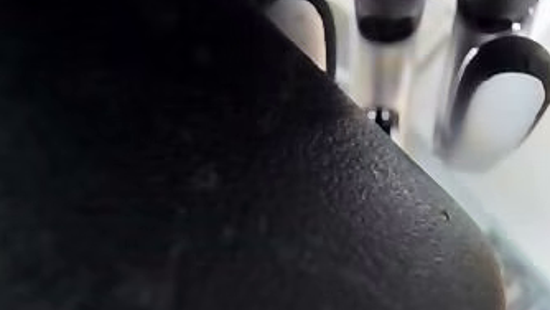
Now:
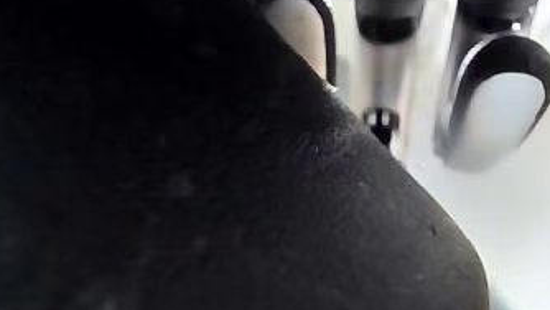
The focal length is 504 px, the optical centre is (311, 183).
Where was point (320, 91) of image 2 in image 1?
on the gripper
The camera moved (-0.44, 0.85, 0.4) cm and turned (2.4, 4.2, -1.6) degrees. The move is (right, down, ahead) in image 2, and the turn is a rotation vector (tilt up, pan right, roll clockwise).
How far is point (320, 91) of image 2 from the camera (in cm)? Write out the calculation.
Same point in image 1: it moves with the camera, so can't triangulate
Depth ~ 7.0 cm
